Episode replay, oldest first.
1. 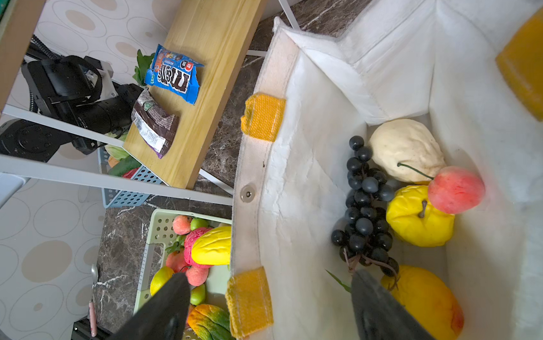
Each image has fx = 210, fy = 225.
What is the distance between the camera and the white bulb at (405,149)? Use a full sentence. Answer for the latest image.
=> The z-distance from the camera to the white bulb at (405,149) is 240 mm.
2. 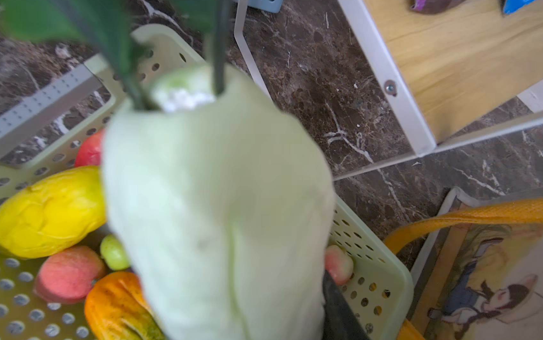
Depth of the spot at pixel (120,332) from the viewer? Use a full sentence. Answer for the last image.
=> The distance from the camera to the spot at pixel (120,332) is 156 mm.
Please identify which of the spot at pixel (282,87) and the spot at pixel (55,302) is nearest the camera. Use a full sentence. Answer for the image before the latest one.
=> Of the spot at pixel (282,87) and the spot at pixel (55,302), the shallower in depth is the spot at pixel (282,87).
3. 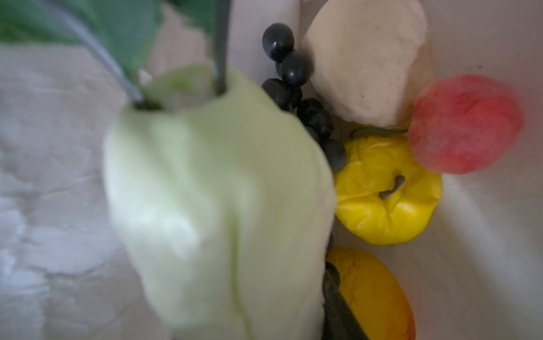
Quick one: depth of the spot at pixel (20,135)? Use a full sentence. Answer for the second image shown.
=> The camera is separated from the spot at pixel (20,135) by 137 mm.
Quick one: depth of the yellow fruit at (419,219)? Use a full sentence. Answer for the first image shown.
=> The yellow fruit at (419,219) is at a depth of 231 mm.
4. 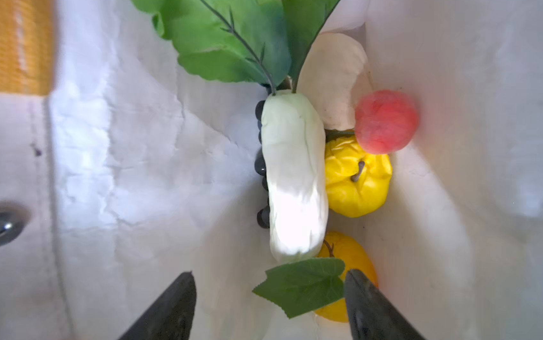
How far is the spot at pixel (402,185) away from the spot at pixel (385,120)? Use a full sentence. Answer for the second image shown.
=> The vector from the spot at pixel (402,185) to the spot at pixel (385,120) has a length of 90 mm.
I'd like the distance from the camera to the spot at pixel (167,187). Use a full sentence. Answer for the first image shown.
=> The spot at pixel (167,187) is at a depth of 250 mm.
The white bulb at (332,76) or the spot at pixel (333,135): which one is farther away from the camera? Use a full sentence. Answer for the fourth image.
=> Checking the white bulb at (332,76) against the spot at pixel (333,135), the farther from the camera turns out to be the spot at pixel (333,135).
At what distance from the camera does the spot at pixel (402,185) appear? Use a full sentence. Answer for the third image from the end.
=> The camera's distance to the spot at pixel (402,185) comes out to 297 mm.
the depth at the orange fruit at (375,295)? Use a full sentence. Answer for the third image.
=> The orange fruit at (375,295) lies at roughly 142 mm from the camera.
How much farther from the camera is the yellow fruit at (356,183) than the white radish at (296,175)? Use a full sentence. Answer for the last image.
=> The camera's distance to the yellow fruit at (356,183) is greater than its distance to the white radish at (296,175) by 47 mm.
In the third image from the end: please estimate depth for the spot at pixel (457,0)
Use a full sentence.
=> The camera sees the spot at pixel (457,0) at a depth of 120 mm.
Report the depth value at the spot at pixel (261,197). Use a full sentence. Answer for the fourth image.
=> Seen from the camera, the spot at pixel (261,197) lies at a depth of 211 mm.
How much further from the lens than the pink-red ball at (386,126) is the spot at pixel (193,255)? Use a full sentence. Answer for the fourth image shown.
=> Relative to the camera, the spot at pixel (193,255) is deeper than the pink-red ball at (386,126) by 28 mm.
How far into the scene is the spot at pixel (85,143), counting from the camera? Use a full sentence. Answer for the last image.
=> From where the picture was taken, the spot at pixel (85,143) is about 96 mm away.
